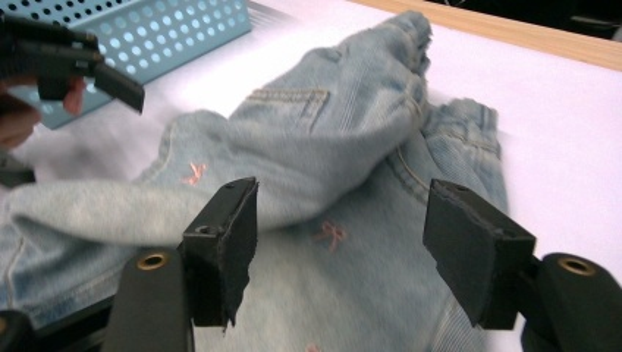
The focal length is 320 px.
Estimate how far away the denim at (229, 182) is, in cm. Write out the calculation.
Real size ~ 27.0 cm
Edge pixels: (31, 185), (502, 180)
Apparent size = sqrt((502 - 31)**2 + (185 - 180)**2) = 471 px
Distance = focal length * real size / apparent size = 320 * 27.0 / 471 = 18.3 cm
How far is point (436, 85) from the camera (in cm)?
29.4
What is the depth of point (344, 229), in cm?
18.9
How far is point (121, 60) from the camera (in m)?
0.344
